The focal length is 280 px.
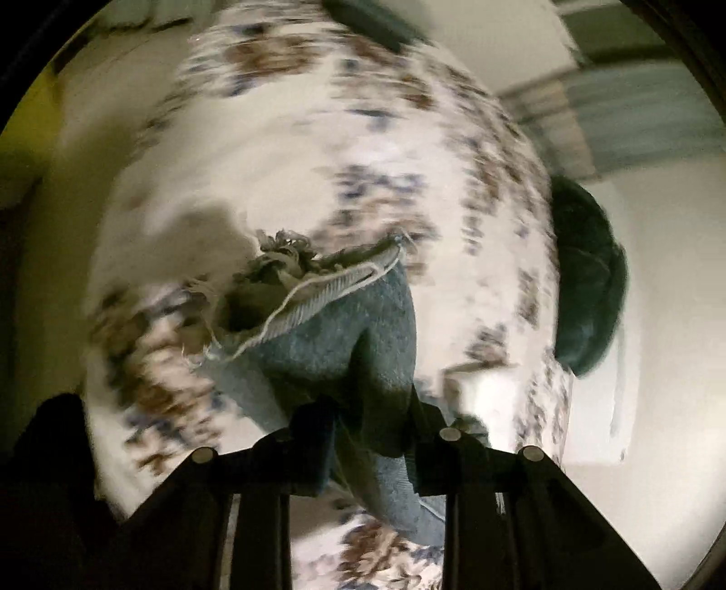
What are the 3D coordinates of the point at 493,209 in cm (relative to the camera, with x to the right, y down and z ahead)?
(33.2, -24.5, 62.0)

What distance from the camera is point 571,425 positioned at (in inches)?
52.00

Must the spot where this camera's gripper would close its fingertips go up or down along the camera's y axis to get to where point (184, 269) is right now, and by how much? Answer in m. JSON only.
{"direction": "up", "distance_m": 0.072}

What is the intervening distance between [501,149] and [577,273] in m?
0.675

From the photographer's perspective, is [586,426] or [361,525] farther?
[586,426]

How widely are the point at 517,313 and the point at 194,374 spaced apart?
73.9 centimetres

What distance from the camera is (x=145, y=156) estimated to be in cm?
20.4

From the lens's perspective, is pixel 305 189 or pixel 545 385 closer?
pixel 305 189

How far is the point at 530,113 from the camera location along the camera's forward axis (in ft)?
3.495

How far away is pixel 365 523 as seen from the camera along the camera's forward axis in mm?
337

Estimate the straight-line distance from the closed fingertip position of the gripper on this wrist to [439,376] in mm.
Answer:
354

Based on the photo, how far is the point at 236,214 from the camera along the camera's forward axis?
0.895 feet

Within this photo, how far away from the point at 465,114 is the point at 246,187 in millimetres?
672

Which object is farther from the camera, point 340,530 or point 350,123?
point 350,123

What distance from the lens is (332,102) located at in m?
0.349

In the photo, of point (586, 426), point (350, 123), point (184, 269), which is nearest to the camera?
point (184, 269)

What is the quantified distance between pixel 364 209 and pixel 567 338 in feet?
3.637

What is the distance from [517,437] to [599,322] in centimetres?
78.8

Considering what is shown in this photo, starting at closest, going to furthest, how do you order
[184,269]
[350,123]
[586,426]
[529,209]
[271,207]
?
[184,269] → [271,207] → [350,123] → [529,209] → [586,426]

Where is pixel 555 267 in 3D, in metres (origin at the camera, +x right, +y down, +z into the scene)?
(0.848, -0.170, 1.001)

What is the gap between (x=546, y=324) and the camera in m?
0.856

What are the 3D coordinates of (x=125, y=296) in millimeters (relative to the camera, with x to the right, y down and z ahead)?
(-235, -10, 201)

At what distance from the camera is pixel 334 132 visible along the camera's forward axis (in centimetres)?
34.9

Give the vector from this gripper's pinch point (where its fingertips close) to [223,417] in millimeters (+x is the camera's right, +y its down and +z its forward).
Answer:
(-147, 84, 123)

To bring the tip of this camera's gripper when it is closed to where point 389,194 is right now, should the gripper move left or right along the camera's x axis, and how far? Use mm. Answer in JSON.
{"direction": "right", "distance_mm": 42}

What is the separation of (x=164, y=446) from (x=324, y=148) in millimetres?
418

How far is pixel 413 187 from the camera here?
1.421 feet
